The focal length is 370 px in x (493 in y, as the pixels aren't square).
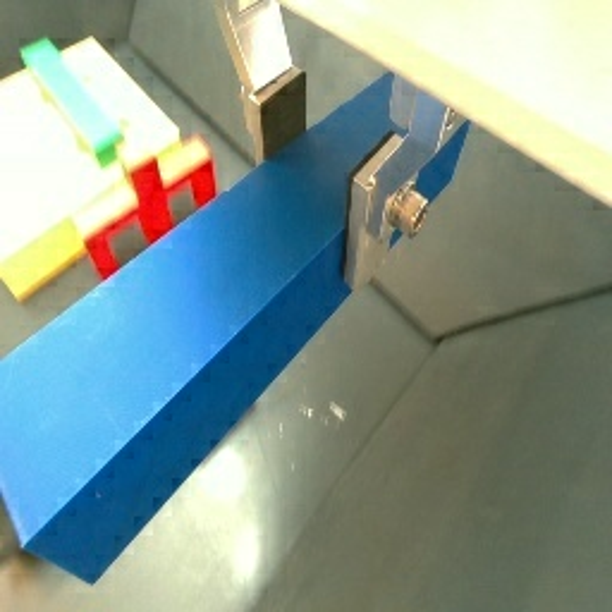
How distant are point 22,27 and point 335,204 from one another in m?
0.660

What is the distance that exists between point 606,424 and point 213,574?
304 millimetres

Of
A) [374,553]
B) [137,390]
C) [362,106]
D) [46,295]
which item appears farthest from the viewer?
[46,295]

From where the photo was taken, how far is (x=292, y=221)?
0.393ft

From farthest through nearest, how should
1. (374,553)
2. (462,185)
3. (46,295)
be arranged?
1. (46,295)
2. (462,185)
3. (374,553)

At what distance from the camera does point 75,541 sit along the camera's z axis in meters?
0.082

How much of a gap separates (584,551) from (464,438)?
9.9 centimetres

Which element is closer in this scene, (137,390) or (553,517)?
(137,390)

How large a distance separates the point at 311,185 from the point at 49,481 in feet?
0.317

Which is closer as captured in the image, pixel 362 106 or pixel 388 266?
pixel 362 106

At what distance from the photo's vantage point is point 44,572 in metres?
0.307

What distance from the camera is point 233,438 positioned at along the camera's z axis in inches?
14.25

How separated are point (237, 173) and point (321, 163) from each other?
41.0 cm

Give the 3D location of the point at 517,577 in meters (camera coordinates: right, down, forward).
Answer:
(0.127, 0.118, 0.214)

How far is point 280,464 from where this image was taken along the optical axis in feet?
1.156

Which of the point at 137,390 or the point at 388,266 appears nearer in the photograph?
the point at 137,390

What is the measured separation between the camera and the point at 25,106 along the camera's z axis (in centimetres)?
48.4

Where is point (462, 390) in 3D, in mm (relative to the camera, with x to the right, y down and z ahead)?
(149, 58, 338)

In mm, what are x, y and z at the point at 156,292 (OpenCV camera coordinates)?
(-39, -3, 103)

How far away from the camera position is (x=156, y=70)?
61.8cm

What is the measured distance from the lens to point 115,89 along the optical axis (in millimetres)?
504

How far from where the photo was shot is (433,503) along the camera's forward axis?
0.275m

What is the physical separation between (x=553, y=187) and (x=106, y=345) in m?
0.379
